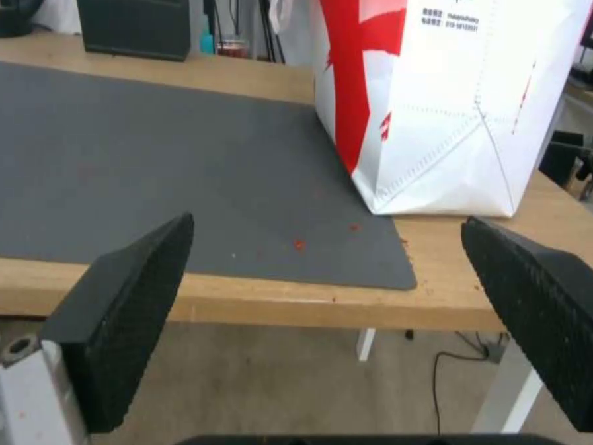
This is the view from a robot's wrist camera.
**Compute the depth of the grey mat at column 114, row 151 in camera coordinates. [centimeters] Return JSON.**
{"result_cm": 36.1}

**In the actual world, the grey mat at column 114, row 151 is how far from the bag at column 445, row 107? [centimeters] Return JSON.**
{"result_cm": 35.4}

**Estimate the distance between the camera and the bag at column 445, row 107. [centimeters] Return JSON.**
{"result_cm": 29.7}

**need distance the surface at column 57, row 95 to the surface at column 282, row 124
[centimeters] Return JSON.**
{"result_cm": 32.6}

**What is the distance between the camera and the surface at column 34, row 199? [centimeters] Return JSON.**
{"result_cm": 28.2}

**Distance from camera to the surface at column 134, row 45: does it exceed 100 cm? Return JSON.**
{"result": false}

